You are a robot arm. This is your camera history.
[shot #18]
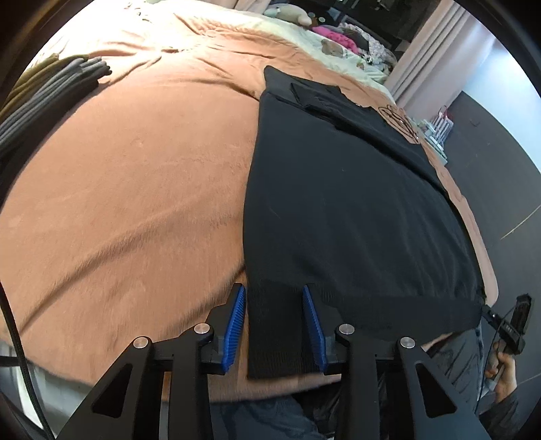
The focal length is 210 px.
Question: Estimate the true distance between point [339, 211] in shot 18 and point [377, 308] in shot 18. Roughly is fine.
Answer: Around 4 inches.

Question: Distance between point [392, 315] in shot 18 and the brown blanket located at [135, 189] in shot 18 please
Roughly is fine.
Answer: Around 9 inches.

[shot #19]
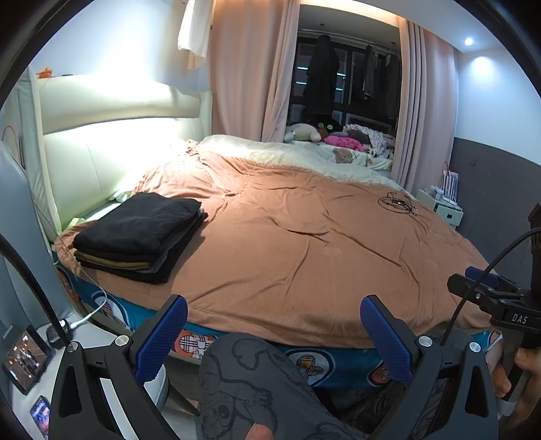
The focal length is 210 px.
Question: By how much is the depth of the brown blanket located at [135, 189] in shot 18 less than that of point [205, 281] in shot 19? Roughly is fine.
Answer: 12 inches.

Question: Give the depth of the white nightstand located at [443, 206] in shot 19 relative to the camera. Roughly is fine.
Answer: Around 55 inches.

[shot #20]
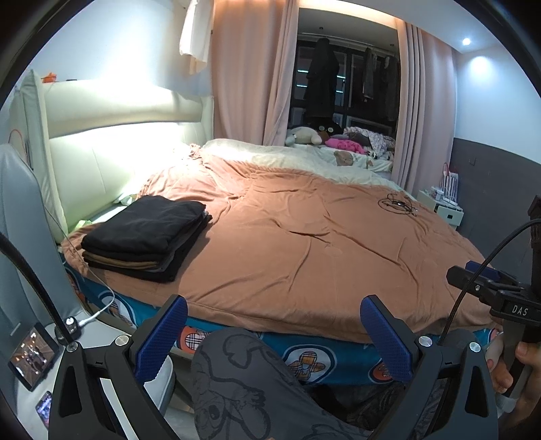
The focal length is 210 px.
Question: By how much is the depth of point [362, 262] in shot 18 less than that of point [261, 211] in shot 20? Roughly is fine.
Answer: 27 inches.

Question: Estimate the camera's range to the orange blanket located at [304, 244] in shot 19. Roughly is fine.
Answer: Around 24 inches.

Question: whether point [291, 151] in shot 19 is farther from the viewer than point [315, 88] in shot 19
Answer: No.

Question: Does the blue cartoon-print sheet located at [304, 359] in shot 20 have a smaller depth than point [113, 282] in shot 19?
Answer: No.

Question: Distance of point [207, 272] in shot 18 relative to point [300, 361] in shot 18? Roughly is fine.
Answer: Around 3 inches.

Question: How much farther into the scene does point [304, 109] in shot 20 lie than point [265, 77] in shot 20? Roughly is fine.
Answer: Around 25 inches.

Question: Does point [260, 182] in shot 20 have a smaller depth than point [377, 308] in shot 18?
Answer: No.

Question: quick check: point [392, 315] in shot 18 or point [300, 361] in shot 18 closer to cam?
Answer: Point [300, 361] in shot 18.

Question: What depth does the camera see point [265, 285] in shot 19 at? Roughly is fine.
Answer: Around 17 inches.

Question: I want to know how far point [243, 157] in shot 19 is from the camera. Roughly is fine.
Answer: Around 51 inches.

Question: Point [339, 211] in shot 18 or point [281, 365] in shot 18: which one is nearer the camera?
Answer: Point [281, 365] in shot 18.

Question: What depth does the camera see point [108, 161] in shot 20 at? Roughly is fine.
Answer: Around 27 inches.

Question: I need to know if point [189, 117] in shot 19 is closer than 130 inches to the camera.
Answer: Yes.

